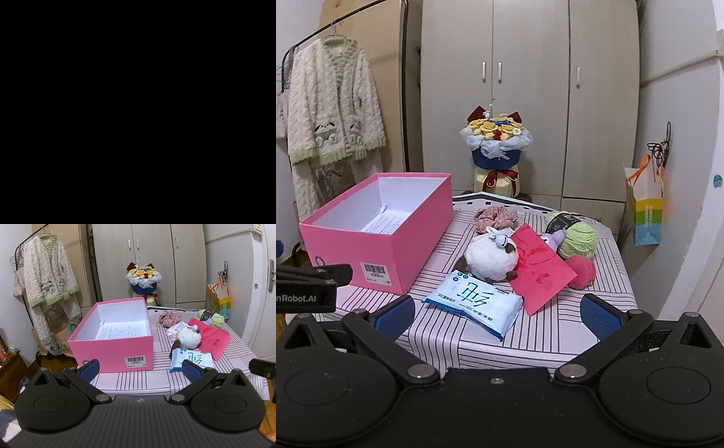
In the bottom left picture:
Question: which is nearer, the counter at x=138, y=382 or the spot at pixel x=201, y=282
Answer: the counter at x=138, y=382

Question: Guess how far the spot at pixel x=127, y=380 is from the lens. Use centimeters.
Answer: approximately 30.9 centimeters

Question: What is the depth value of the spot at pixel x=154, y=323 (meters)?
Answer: approximately 0.568 meters

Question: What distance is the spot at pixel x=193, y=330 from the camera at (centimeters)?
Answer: approximately 36.8 centimeters

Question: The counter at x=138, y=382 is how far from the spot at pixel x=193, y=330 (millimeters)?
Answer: approximately 221 millimeters

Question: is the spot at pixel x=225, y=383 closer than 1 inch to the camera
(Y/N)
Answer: N

